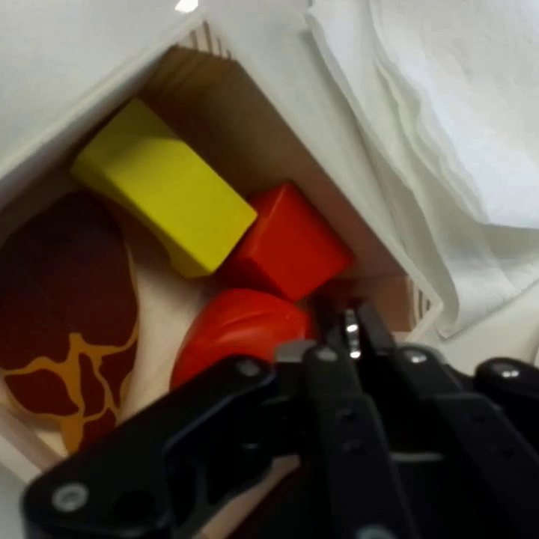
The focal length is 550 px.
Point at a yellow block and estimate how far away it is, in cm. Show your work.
Location: (138, 165)
Endpoints: (100, 131), (230, 251)
Size in the image = √((230 − 100)² + (251 − 131)²) = 177 px
True size ≈ 6.0 cm
Distance from the camera = focal length × true size / size in the image = 550 × 6.0 / 177 = 18.6 cm
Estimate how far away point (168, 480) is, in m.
0.093
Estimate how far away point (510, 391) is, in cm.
11.4
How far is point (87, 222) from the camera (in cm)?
19.6
